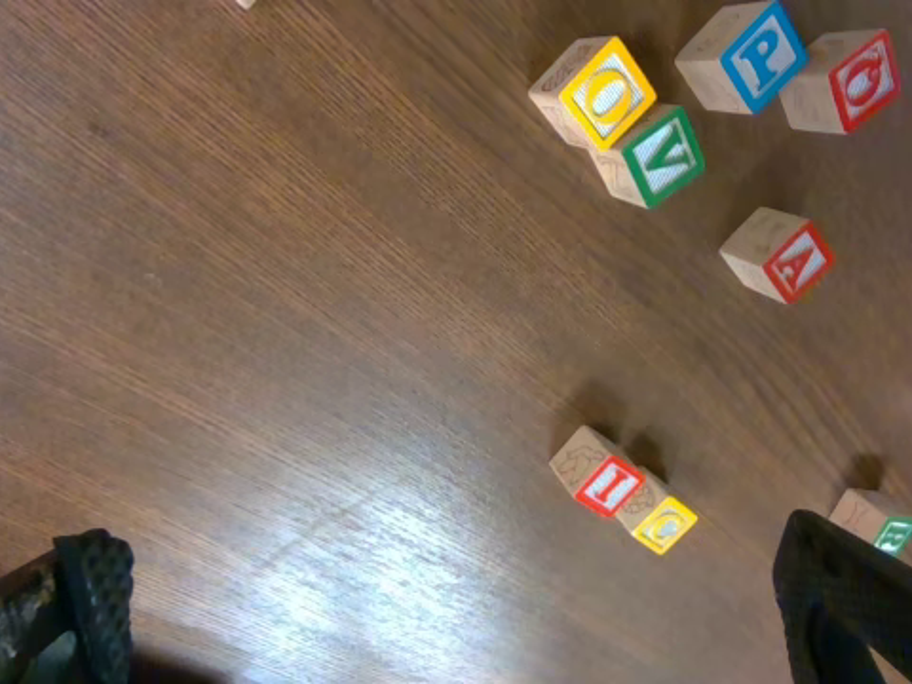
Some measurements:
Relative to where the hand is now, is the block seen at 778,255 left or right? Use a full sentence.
Aligning the TCP with the block seen at 778,255 requires a shift to the right.
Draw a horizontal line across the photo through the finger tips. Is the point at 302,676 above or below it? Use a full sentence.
The point at 302,676 appears below the finger tips in the photo.
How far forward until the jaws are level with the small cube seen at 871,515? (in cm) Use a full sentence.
The axial distance from the jaws to the small cube seen at 871,515 is 23.0cm.
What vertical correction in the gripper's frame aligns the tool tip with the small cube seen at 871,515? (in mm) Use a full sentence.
In the end effector's frame, the vertical correction needed to align with the small cube seen at 871,515 is 197mm down.
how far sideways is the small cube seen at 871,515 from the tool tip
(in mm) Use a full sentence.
With respect to the gripper tips, the lateral displacement of the small cube seen at 871,515 is 278mm right.
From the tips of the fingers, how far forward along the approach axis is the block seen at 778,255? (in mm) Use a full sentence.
The axial distance from the jaws to the block seen at 778,255 is 198mm.
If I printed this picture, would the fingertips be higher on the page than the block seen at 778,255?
No.
